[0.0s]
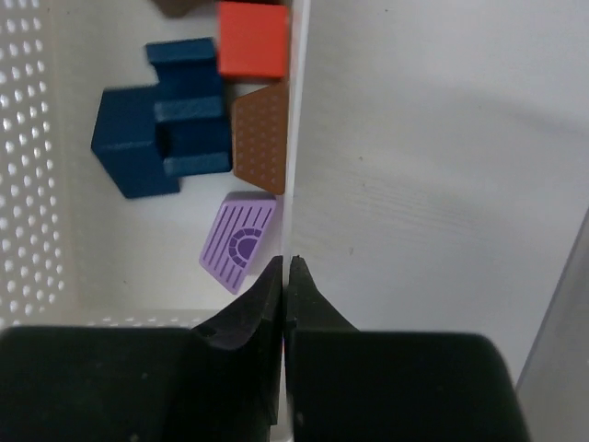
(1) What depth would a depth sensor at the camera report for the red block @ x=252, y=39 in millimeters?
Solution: 151 mm
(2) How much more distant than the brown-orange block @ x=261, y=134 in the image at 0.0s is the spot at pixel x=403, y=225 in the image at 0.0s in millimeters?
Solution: 50 mm
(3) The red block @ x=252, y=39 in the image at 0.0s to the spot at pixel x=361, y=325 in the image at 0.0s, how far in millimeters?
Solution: 170 mm
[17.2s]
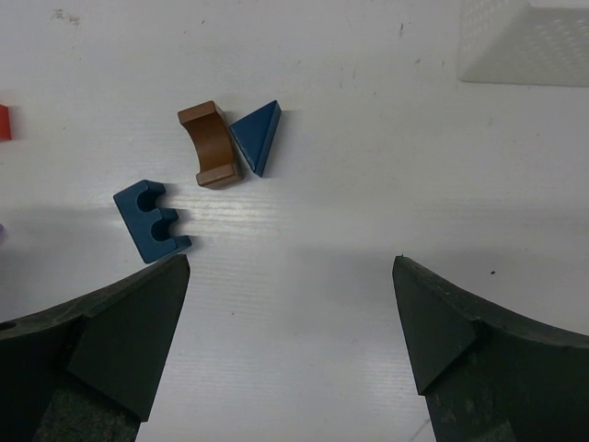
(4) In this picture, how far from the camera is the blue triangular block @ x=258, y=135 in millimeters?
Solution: 265 mm
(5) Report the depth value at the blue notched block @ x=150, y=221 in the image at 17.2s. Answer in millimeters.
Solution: 271 mm
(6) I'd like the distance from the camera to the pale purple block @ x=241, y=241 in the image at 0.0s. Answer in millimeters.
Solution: 191 mm
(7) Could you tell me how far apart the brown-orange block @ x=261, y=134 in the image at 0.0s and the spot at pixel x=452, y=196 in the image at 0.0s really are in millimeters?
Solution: 120 mm
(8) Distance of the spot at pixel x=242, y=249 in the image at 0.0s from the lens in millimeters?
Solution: 191 mm
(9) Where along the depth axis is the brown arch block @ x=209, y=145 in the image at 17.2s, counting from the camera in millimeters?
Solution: 285 mm
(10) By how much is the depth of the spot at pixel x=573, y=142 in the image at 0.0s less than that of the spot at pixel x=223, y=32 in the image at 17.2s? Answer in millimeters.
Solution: 84 mm
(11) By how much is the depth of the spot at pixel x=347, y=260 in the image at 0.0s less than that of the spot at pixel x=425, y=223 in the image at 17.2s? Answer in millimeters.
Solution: 72 mm
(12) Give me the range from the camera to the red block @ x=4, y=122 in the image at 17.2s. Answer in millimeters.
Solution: 303 mm
